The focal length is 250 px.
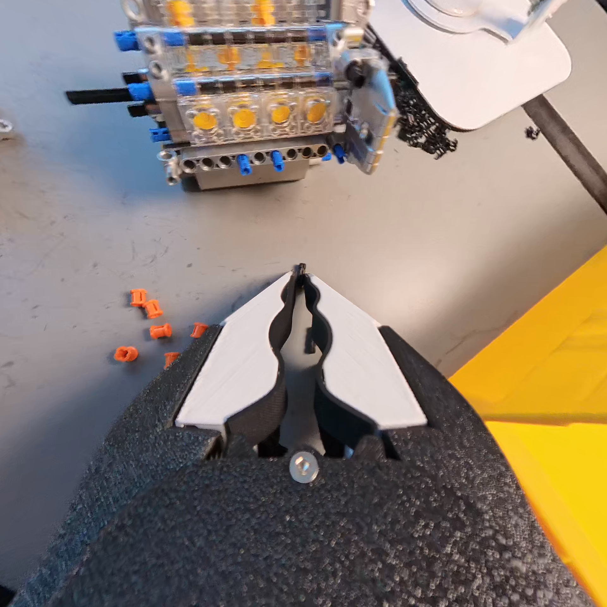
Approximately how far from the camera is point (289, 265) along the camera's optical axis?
0.15 metres

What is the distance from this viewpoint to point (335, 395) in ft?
0.23

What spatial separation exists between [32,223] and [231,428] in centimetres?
16.4

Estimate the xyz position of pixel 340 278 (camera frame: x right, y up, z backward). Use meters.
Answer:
(0.023, 0.016, -0.160)

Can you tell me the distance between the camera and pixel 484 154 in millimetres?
196

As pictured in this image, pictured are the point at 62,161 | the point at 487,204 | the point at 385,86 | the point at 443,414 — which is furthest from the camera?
the point at 487,204

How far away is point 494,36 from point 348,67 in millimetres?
228

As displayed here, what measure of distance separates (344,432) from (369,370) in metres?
0.02

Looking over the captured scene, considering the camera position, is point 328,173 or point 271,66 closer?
point 271,66

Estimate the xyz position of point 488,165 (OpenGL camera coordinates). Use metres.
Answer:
(0.141, 0.106, -0.195)

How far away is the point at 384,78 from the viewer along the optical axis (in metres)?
0.10

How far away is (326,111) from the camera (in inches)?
4.44

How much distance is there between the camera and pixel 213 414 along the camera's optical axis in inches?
2.58

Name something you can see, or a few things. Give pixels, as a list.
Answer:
- small black pin (301,270)

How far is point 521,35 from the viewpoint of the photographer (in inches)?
8.22

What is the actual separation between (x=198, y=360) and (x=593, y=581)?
166 mm

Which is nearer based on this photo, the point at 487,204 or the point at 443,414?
the point at 443,414

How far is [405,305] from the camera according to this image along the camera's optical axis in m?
0.16
